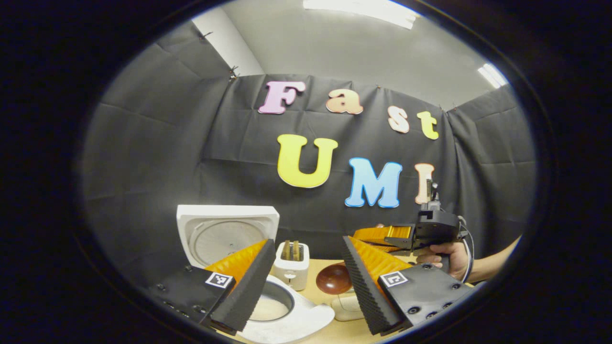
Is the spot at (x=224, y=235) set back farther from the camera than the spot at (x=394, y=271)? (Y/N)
Y
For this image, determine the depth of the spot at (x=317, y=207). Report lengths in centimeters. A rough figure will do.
87
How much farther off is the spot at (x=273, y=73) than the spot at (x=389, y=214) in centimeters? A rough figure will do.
128
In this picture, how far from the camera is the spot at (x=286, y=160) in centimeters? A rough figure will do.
89
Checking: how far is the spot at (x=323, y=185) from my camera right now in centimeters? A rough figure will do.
89
